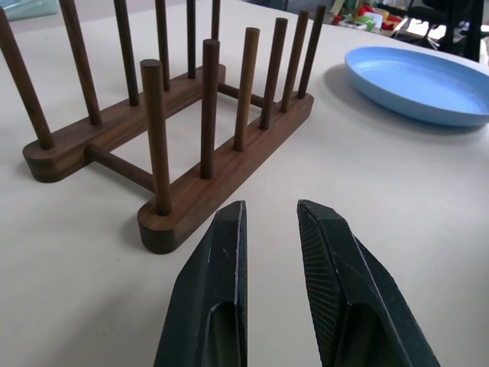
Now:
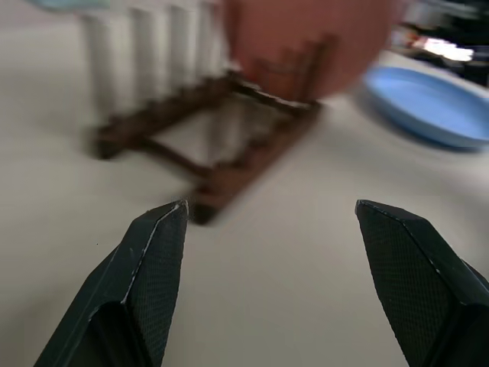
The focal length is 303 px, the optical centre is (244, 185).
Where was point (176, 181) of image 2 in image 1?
[135, 200]
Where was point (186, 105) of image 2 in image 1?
[144, 108]
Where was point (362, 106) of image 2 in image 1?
[348, 92]
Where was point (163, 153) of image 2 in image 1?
[116, 167]
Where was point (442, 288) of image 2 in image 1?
on the gripper
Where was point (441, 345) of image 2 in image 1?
on the gripper
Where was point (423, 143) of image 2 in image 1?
[419, 126]
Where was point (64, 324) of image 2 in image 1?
on the gripper
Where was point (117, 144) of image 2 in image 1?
[56, 163]
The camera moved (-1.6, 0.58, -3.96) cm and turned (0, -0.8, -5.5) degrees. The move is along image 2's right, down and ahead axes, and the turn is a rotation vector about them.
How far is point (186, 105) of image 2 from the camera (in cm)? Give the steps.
In image 1: (144, 108)
Lens distortion: small
Corrected for the turn = (144, 108) rotated by (0, 0.8, 5.5) degrees = (156, 99)
Disparity in x = 156 − 186 = -30 px
Pixels from centre = 156 − 244 = -88 px
Depth = (focal length × move right − pixels from centre × move ahead) / disparity = (303 × (-1.6) − (-88) × (-3.96)) / (-30) = (-484.8 − 348.48) / (-30) = -833.28 / (-30) = 27.8 cm
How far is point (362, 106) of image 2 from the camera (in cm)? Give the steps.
In image 1: (348, 92)
Lens distortion: small
Corrected for the turn = (348, 92) rotated by (0, 0.8, 5.5) degrees = (361, 102)
Disparity in y = 102 − 106 = -4 px, too small to triangulate
Depth ≈ 40.0 cm
